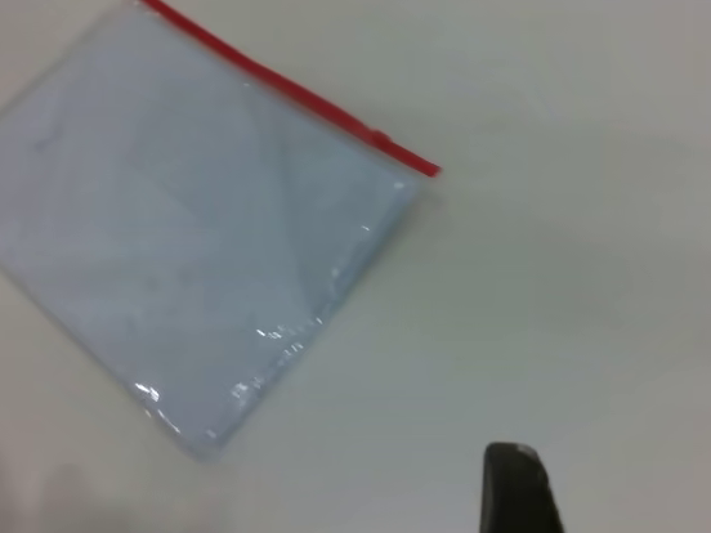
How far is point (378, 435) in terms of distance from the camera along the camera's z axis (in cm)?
45.4

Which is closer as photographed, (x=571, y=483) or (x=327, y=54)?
(x=571, y=483)

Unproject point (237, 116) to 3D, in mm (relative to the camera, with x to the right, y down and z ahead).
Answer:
(-84, -108, 565)

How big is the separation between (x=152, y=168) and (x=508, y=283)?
26.3cm

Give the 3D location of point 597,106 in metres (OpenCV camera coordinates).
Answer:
(0.160, -0.106, 0.524)

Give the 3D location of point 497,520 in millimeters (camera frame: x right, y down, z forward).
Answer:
(18, 32, 98)

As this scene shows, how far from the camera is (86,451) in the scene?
48.0 cm

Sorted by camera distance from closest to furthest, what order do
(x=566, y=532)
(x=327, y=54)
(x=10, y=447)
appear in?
1. (x=566, y=532)
2. (x=10, y=447)
3. (x=327, y=54)

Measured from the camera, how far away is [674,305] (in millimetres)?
459

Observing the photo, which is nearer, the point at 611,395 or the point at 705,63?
the point at 611,395

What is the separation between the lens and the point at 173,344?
0.499 m

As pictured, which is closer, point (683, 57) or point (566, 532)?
point (566, 532)

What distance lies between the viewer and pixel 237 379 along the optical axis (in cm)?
48.2

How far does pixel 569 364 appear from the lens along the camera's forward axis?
453 millimetres

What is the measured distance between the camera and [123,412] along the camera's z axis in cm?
48.6

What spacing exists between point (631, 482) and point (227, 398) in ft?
0.775

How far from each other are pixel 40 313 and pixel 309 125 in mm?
222

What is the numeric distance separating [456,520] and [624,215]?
21.2 centimetres

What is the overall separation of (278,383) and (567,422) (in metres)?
0.171

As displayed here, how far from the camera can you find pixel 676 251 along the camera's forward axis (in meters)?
0.473

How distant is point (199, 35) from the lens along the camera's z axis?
598 mm

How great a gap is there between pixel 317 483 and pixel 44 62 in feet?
1.298

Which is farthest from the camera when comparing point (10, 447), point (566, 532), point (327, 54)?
point (327, 54)
